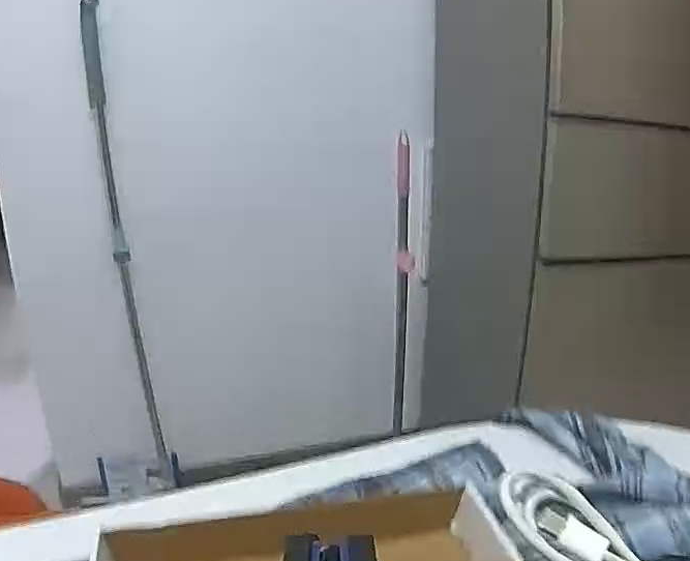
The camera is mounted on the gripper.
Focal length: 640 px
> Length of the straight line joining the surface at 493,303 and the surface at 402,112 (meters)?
~0.487 meters
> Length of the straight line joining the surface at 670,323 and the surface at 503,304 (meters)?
~0.368 meters
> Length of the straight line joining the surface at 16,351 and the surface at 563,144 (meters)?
~2.235 meters
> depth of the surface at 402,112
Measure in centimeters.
~140.7 centimeters
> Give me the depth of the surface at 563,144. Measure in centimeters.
~98.2 centimeters
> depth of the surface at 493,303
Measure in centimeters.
~123.2 centimeters
